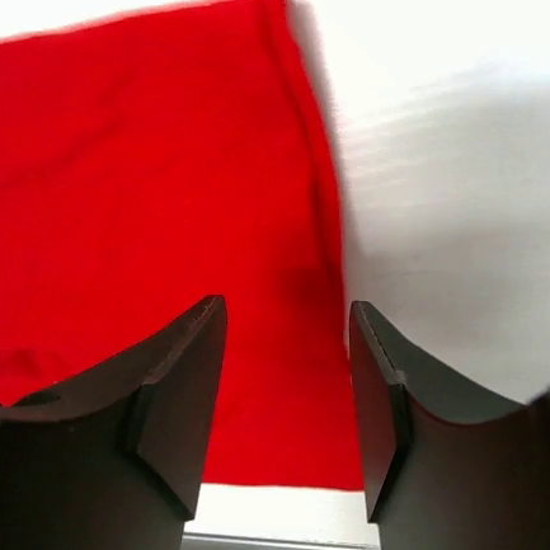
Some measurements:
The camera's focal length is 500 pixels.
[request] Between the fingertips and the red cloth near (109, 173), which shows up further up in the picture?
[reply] The red cloth near (109, 173) is further up in the picture.
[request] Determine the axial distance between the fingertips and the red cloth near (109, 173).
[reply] 7.2 cm from the fingertips.
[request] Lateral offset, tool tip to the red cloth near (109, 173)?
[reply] It's 7.5 cm to the left.
